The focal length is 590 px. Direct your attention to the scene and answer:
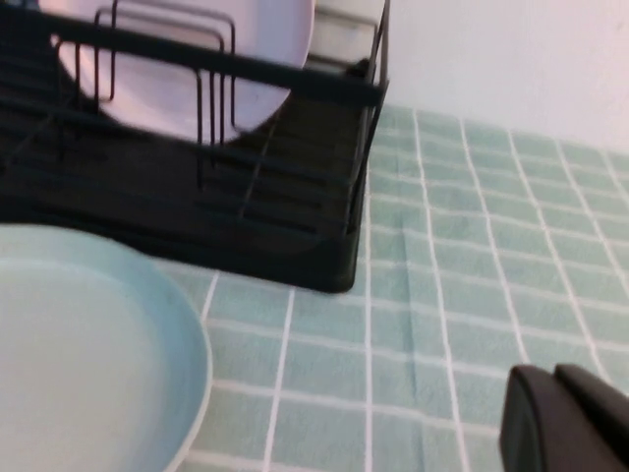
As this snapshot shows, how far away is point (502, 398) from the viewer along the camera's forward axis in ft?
1.137

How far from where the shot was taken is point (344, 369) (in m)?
0.341

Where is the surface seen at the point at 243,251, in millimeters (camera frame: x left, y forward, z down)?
(41, 383, 5)

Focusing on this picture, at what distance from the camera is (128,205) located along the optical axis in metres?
0.387

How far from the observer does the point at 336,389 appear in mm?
329

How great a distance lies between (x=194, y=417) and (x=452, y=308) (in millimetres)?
202

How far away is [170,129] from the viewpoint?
0.474m

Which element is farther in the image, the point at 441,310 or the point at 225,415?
the point at 441,310

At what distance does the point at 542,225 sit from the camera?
0.510 meters

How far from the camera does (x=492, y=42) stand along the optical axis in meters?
0.599

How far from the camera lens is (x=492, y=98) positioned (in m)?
0.634

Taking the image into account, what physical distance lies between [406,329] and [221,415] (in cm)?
13.3

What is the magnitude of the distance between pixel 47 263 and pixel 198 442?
14.0cm

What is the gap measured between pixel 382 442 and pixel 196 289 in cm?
14.5

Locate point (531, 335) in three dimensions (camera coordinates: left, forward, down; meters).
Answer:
(-0.148, 0.395, 0.062)

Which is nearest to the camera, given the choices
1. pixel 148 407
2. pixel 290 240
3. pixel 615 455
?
pixel 615 455

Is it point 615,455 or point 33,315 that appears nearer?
point 615,455

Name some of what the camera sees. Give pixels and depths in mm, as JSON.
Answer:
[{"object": "rack", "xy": [296, 247], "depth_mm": 381}, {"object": "mint-green tiled table", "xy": [473, 296], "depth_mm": 416}]
